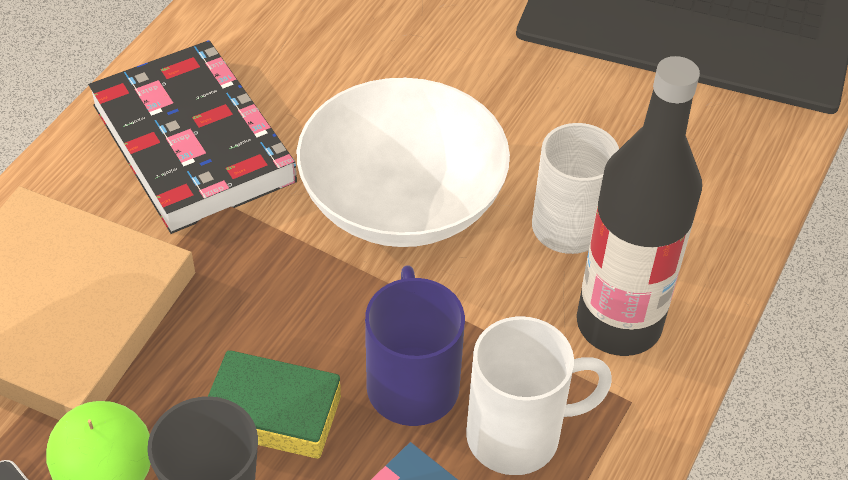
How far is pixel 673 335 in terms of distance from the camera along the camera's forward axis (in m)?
1.16

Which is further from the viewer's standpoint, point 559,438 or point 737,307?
point 737,307

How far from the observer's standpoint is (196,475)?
104.4 cm

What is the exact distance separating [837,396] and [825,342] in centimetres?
10.4

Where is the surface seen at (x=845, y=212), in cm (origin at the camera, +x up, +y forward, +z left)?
(4.9, 236.4, -74.6)

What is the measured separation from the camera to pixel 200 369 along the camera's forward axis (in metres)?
1.13

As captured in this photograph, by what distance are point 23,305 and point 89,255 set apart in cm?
7.2

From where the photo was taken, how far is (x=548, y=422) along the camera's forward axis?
3.350 feet

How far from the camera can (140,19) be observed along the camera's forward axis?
263.8 cm

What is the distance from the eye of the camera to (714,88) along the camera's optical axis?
135.7 cm

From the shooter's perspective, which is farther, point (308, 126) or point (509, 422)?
point (308, 126)

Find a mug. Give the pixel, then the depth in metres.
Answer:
(414, 331), 1.124 metres

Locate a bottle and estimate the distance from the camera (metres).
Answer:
(643, 222), 1.011 metres

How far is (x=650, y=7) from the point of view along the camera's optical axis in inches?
55.70

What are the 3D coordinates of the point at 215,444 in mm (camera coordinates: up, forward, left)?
(-157, 1026, 160)

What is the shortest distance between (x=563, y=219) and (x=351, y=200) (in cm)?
20.2

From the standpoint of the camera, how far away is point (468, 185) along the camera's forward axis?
1.25 metres

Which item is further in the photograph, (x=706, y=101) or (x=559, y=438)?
(x=706, y=101)

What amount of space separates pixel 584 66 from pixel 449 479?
1.798 ft
